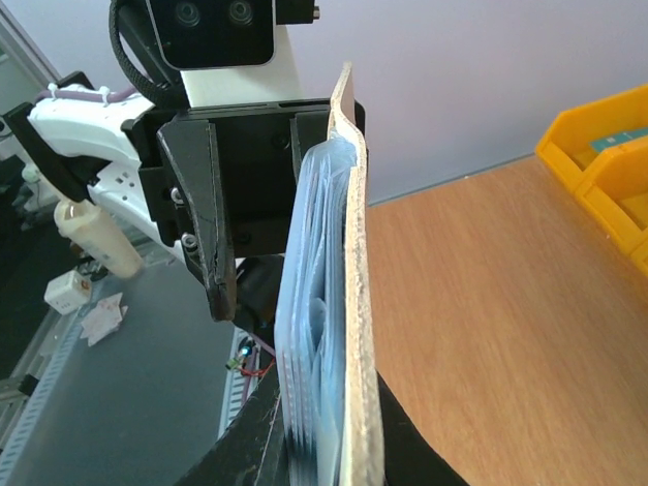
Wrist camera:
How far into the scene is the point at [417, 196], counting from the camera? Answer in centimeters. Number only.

69.3

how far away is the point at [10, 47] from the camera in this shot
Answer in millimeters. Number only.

581

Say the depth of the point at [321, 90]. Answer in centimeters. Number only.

65.2

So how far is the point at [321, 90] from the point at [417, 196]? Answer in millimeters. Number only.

236

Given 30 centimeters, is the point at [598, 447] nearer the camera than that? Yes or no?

No

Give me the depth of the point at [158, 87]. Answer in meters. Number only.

0.243

